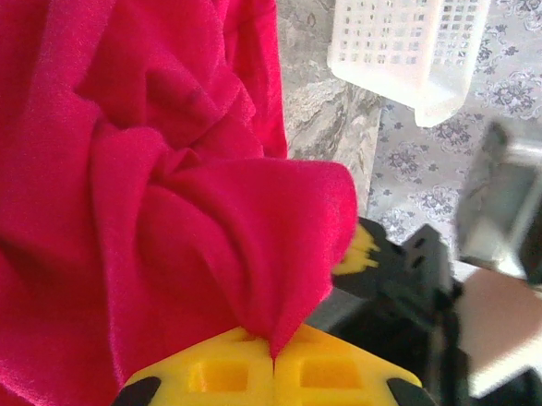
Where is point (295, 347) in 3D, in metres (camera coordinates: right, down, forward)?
(0.005, 0.030, 0.074)

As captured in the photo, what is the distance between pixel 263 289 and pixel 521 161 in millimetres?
74

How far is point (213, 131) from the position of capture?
187 millimetres

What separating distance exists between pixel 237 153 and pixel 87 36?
9.6 cm

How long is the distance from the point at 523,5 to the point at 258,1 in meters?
0.415

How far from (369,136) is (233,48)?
33.2cm

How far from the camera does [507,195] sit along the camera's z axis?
0.320 feet

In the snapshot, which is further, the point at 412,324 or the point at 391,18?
the point at 391,18

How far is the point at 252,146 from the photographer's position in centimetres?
20.3

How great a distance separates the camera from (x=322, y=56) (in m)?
0.351

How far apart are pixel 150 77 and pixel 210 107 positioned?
0.037m

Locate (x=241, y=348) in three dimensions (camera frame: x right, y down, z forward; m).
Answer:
(-0.006, 0.030, 0.074)

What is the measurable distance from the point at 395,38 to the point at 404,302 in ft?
0.806

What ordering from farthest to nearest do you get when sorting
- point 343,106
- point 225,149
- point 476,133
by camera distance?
point 476,133, point 343,106, point 225,149

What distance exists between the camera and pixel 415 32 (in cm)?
27.9

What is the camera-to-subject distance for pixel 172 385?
6.1 centimetres

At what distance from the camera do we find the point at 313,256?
0.083 meters

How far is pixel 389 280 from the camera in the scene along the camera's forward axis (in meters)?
0.129

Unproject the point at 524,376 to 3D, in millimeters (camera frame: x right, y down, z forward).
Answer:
(93, 63, 131)

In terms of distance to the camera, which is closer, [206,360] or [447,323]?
[206,360]

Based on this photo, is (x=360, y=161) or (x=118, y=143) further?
(x=360, y=161)

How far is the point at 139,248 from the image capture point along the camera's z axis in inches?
4.40

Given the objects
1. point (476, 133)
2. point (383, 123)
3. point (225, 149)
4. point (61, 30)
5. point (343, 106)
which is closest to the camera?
point (61, 30)
